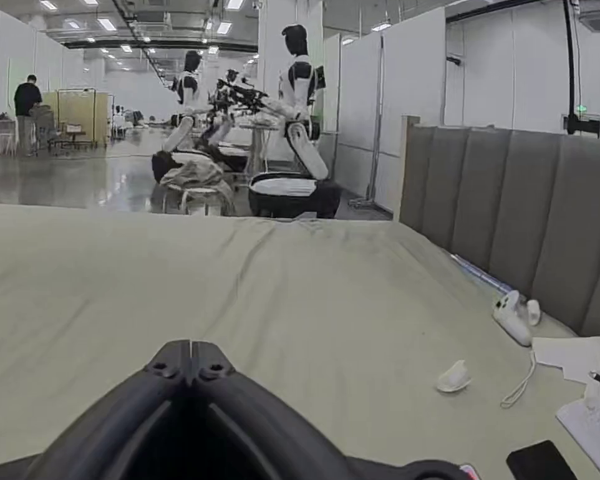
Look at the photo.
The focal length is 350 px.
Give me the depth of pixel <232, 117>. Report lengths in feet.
16.1 ft
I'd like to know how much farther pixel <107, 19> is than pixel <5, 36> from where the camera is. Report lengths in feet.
5.6 ft
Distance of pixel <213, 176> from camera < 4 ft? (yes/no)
no
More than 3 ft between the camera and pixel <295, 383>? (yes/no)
no
